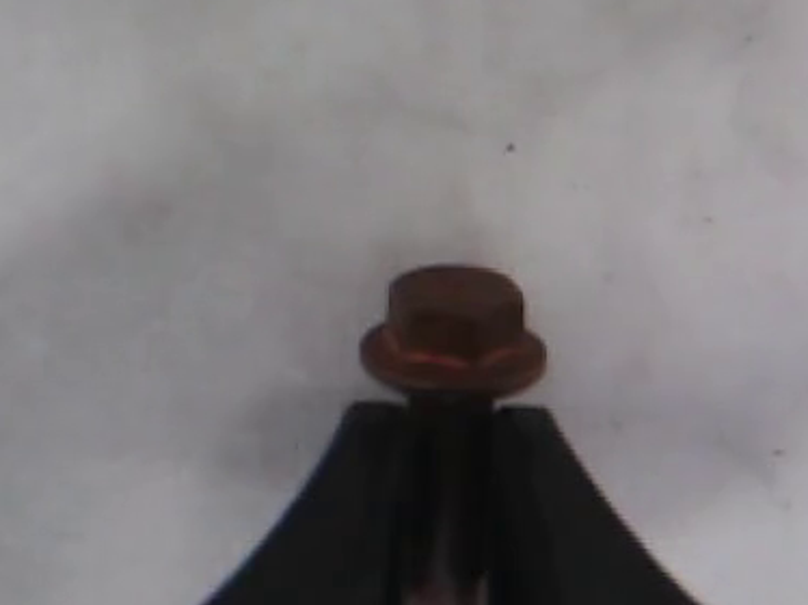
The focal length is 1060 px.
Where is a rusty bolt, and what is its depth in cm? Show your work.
Position in the image: (452, 338)
Opposite edges: (377, 326), (531, 334)
Span in the image = √((531 - 377)² + (334 - 326)²) = 154 px
Real span ≈ 1.6 cm
Depth = focal length · real span / span in the image = 1060 · 1.6 / 154 = 11.0 cm
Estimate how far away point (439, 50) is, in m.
0.121
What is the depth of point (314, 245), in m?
0.121
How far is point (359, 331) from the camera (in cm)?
12.5
